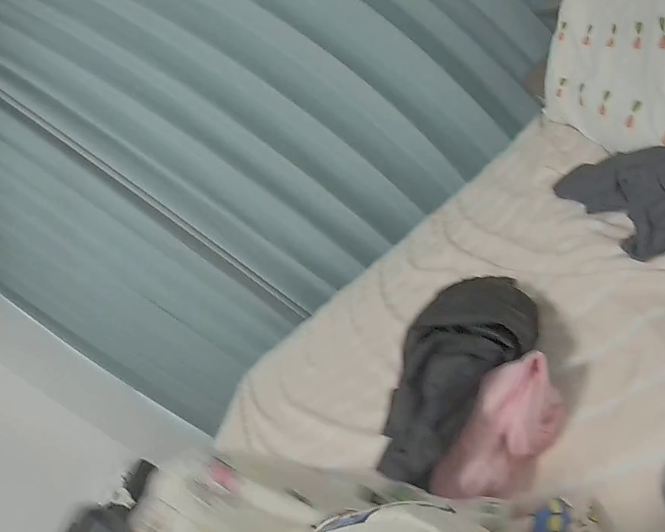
far object pixel 555,70 vs pixel 365,195: pixel 365,195
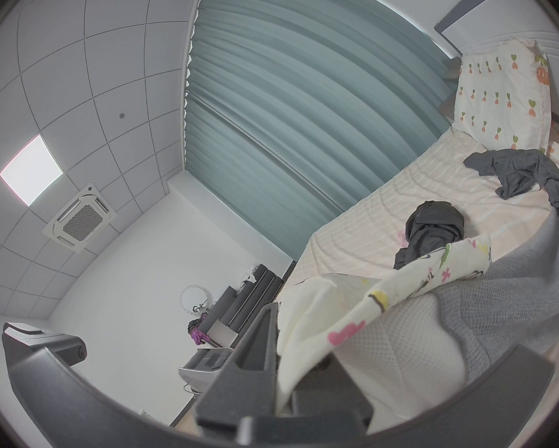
far object pixel 185,310 vs pixel 194,120: pixel 185,310
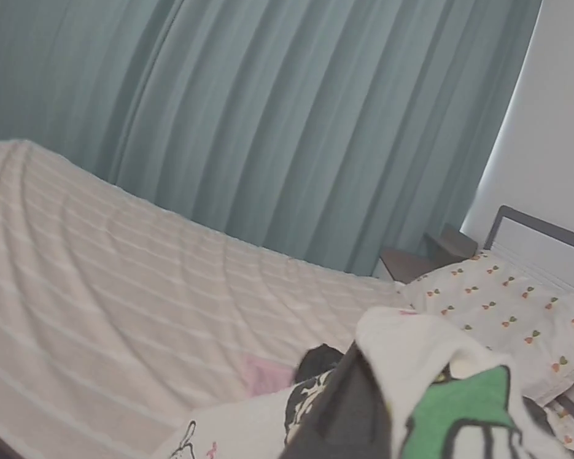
far object pixel 184,31 vs pixel 367,261: pixel 367,261
